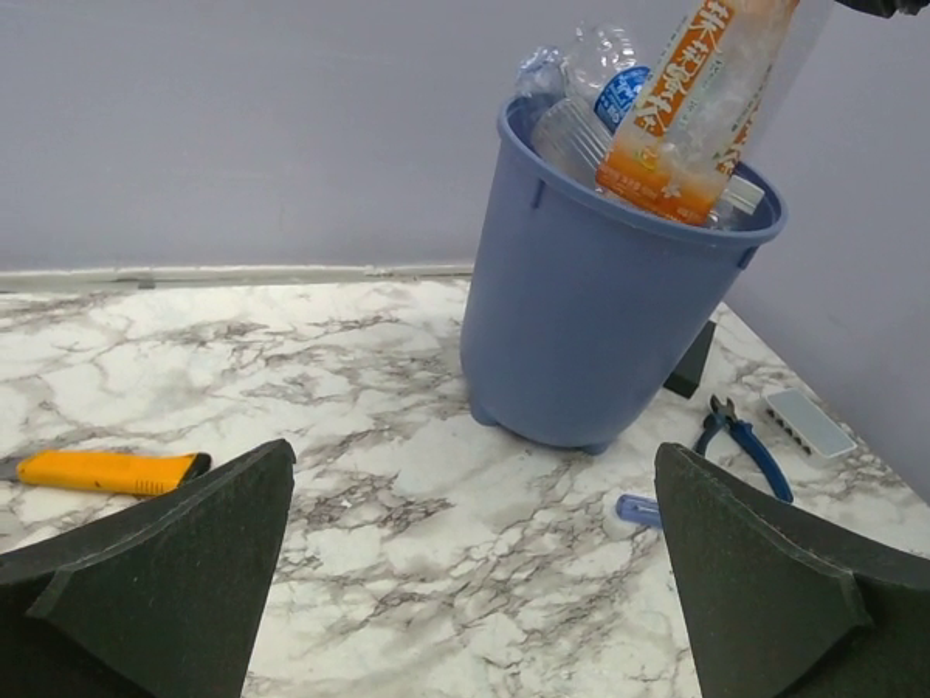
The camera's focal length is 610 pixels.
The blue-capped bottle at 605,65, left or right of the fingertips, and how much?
right by 3.6 in
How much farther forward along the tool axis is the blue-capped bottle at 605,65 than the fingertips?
16.8 in
